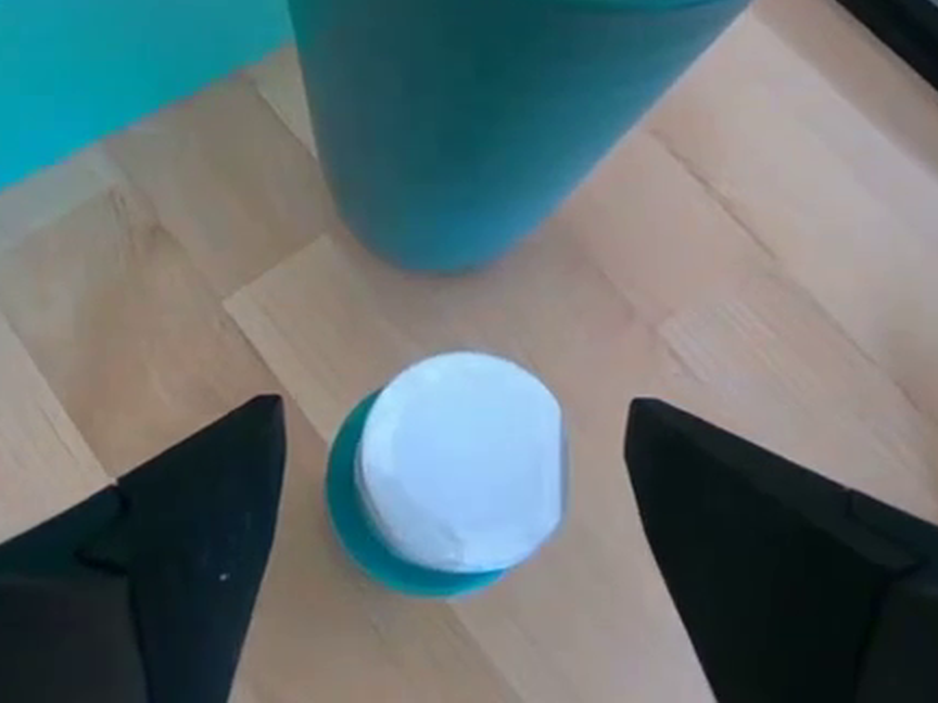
**Question:** Guess how far the teal cup located at 485,72 is from the lens.
**Answer:** 9.9 cm

**Question:** In the tool frame, what is the left/right and up/down move toward the teal cup located at 485,72?
**Answer:** 0.2 cm right / 5.2 cm up

